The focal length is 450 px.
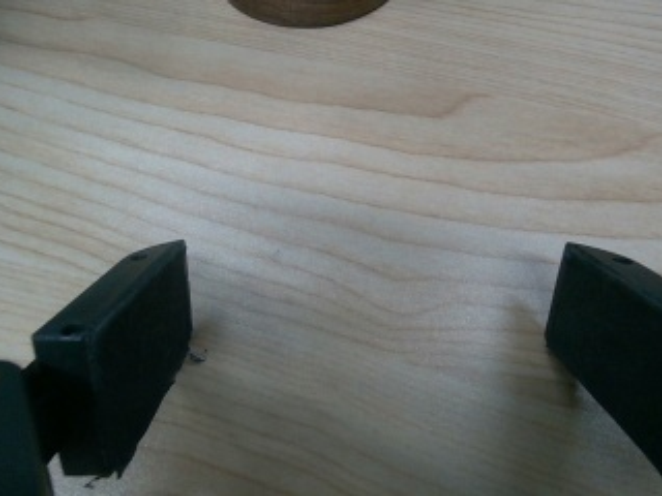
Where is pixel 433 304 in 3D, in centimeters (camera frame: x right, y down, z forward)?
(2.3, 1.3, 10.4)

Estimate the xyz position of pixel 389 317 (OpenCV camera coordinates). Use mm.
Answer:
(13, 16, 102)

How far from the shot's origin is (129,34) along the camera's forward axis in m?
0.148

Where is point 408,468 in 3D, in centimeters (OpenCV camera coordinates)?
(1.5, 4.3, 8.8)

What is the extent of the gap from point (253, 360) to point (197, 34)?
112mm

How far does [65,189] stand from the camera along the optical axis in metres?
0.119

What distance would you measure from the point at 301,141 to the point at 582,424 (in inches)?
3.76

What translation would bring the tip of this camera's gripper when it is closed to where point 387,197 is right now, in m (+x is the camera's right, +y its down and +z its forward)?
(0.008, -0.020, 0.005)

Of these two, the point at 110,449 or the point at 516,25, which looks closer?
the point at 110,449

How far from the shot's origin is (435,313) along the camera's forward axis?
10.3 cm

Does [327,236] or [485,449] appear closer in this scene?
[485,449]

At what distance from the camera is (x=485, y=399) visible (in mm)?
94

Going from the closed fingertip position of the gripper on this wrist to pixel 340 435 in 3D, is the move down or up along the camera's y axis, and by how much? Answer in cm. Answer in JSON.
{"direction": "down", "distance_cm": 3.1}

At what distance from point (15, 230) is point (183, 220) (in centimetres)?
4.3

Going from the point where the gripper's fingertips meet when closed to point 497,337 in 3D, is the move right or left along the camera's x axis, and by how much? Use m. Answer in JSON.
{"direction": "right", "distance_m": 0.030}

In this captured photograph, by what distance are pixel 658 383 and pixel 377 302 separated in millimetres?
54

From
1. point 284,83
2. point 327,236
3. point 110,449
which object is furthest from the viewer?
point 284,83

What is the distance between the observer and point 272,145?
12.6 cm

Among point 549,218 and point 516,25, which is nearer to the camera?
point 549,218

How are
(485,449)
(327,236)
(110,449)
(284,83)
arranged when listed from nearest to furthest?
(110,449) → (485,449) → (327,236) → (284,83)

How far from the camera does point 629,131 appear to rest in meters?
0.128

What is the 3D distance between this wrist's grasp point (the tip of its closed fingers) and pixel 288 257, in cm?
1.8

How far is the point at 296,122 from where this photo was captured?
130 mm

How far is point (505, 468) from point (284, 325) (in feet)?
0.175

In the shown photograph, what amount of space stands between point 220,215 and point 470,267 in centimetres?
6.4

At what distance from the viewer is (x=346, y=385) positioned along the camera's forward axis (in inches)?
3.76

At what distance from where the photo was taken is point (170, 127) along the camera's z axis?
0.423 ft
